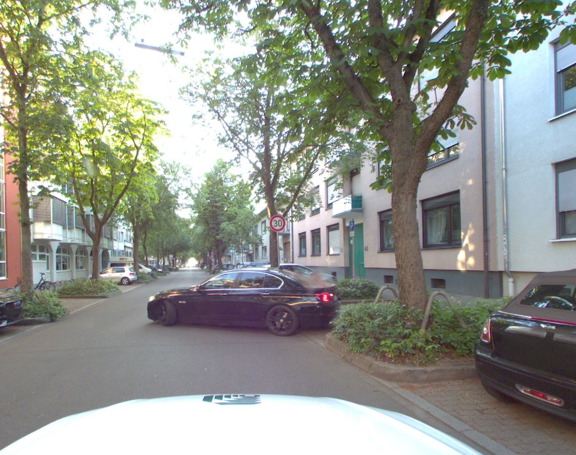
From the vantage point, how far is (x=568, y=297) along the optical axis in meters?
3.71

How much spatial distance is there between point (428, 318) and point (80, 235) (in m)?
29.8

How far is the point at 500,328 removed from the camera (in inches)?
149

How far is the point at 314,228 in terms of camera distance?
26.8m

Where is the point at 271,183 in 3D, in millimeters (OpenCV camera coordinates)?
(-770, -1645, 13953)

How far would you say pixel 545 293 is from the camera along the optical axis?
3834mm

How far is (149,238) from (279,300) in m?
35.8

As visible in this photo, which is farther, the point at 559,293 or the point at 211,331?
the point at 211,331

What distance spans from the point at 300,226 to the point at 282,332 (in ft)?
75.2

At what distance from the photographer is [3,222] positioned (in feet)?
59.7

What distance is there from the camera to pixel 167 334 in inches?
274

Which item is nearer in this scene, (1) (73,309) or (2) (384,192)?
(1) (73,309)

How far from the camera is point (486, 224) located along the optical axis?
12.0m

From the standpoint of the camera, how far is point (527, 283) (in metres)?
4.04

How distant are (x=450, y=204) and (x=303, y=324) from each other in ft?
28.8

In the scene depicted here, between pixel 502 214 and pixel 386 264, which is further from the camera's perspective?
pixel 386 264

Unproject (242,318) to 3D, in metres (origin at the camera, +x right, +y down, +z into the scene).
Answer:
(-1.07, 2.01, 7.68)

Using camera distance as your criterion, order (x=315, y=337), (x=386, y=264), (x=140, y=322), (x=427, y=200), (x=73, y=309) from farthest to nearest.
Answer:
(x=386, y=264)
(x=427, y=200)
(x=73, y=309)
(x=140, y=322)
(x=315, y=337)

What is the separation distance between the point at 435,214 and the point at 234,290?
403 inches

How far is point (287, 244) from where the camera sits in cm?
3605

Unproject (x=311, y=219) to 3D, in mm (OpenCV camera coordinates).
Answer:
(1504, -512, 27382)

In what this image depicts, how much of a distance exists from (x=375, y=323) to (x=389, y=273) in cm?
1239

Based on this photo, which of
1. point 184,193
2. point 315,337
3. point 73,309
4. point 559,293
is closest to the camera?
point 559,293
